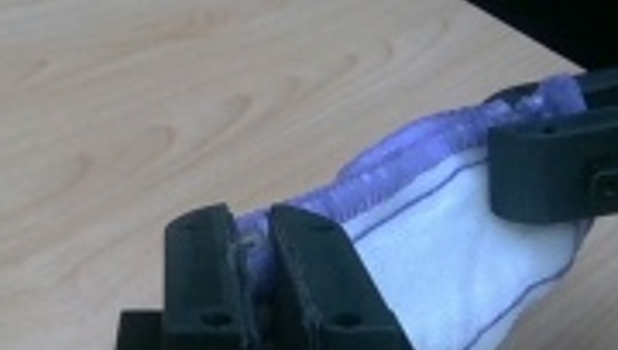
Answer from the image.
The distance from the camera to point column 523, row 317 is 0.289 m.
The range from the camera to point column 341, row 111 is 0.362 m.
The additional distance from the camera to point column 362, row 135, beyond point column 245, row 204, is 0.065 m.
The z-distance from the camera to point column 458, row 138 is 0.172 m.
Point column 424, row 296 lies at roughly 0.153 m from the camera.
The camera is separated from point column 200, row 101 by 0.333 m.
